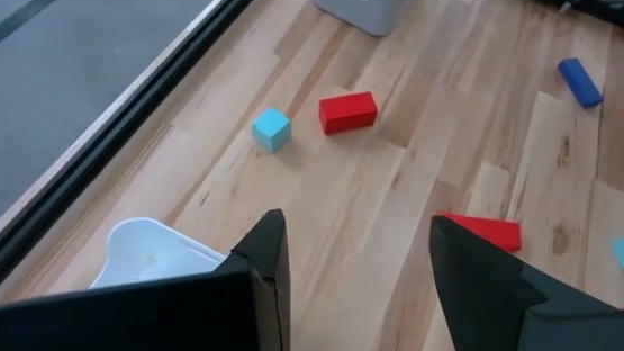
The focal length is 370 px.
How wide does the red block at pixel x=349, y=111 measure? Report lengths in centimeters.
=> 3.8 cm
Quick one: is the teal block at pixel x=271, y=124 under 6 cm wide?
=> yes
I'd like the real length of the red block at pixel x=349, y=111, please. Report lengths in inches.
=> 2.5 in
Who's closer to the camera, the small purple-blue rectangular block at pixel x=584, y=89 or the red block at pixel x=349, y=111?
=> the red block
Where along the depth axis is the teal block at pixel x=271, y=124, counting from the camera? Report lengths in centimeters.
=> 38.2 cm
